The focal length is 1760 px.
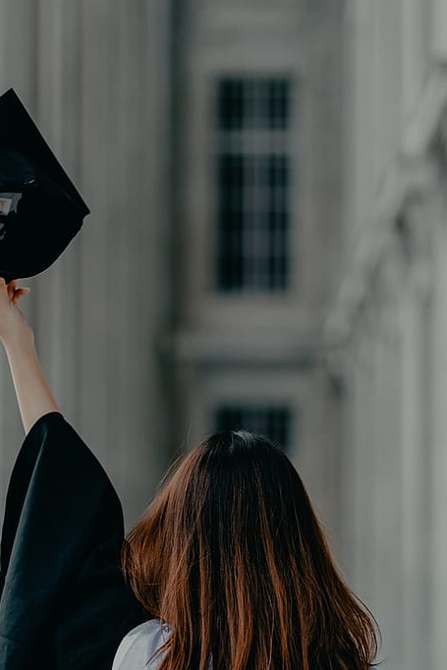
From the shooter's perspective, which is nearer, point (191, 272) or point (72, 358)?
point (72, 358)

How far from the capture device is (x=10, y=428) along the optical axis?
9115 mm

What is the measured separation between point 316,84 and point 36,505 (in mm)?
25660

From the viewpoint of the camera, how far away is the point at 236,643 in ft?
8.69

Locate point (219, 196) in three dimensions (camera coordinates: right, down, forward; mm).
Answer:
(-63, -2217, 28230)

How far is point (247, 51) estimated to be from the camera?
92.2 feet

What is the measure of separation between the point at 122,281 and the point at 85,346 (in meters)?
3.79

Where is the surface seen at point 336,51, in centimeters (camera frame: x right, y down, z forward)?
(180, -452, 2805)

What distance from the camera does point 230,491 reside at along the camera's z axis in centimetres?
275

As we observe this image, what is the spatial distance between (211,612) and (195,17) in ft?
85.0

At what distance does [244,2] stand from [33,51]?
18889mm

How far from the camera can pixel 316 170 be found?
28164mm

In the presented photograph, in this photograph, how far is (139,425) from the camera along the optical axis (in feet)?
72.0

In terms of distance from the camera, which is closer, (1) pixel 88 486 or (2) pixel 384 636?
(1) pixel 88 486

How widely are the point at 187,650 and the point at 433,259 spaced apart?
38.5ft

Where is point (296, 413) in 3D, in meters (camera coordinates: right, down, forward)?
(1.16, 1.25, 28.26)

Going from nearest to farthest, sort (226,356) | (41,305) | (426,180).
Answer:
1. (41,305)
2. (426,180)
3. (226,356)

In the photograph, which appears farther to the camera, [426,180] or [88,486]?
[426,180]

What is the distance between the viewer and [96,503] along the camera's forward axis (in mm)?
2882

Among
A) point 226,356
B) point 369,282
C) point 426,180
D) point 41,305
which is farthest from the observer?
point 226,356

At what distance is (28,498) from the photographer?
288 centimetres

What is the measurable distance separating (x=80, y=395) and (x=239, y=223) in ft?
50.8

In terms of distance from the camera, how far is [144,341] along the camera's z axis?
22.8 meters
